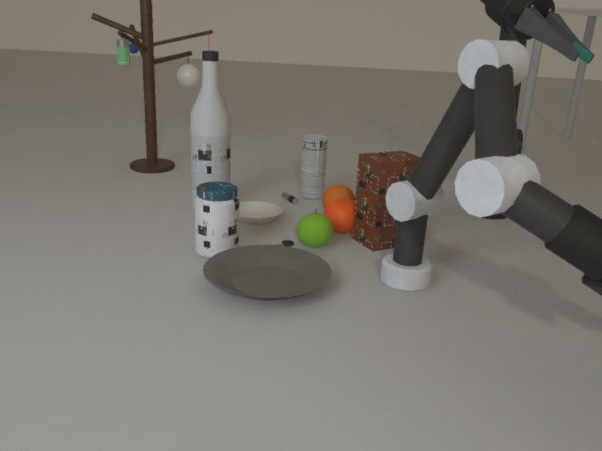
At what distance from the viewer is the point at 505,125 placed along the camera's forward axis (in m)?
0.57

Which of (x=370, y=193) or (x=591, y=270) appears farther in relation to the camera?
(x=370, y=193)

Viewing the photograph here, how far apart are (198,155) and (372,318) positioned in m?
0.51

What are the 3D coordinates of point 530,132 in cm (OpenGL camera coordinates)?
(89.0, 36.0, -219.3)

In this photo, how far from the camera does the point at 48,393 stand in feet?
1.83

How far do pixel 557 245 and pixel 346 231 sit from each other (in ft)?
1.65

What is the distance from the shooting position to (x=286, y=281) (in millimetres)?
819

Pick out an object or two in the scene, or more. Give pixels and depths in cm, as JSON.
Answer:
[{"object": "bowl", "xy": [258, 211], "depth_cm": 110.6}, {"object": "plate", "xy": [267, 272], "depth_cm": 84.6}]

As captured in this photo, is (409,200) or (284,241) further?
(284,241)

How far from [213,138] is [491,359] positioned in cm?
63.6

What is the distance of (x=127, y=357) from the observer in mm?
624

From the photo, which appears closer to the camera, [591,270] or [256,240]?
[591,270]

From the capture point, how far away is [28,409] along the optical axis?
53.6 cm

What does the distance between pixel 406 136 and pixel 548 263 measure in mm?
1110

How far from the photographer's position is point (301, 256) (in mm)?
873

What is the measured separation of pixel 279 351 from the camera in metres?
0.65

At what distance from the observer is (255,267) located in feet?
2.82

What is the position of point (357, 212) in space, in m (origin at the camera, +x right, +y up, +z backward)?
(0.099, 0.022, -0.980)
